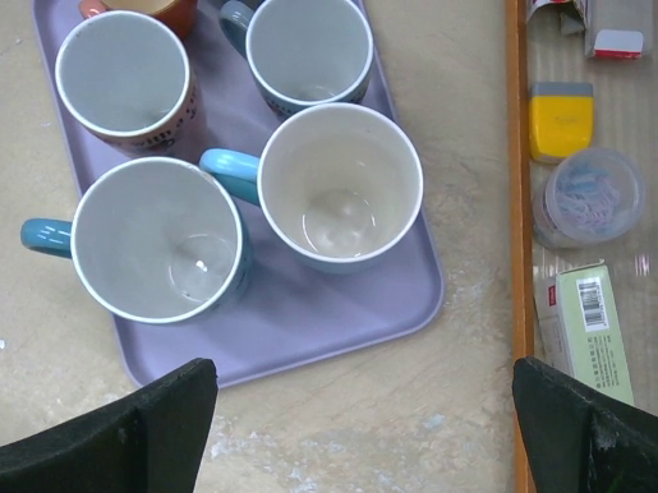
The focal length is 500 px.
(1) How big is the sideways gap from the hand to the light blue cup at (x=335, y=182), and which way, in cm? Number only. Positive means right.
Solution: -2.0
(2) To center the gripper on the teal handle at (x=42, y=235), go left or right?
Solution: left
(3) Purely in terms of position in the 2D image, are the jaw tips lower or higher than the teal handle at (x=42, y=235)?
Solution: lower
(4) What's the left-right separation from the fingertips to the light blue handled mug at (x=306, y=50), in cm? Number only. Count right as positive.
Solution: -3.7
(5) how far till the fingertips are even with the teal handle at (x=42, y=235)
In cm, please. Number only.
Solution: 10.6
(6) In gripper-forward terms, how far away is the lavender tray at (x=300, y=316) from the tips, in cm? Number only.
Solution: 13.5
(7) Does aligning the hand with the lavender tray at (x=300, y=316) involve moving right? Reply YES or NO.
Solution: NO
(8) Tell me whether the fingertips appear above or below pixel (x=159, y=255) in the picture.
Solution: below
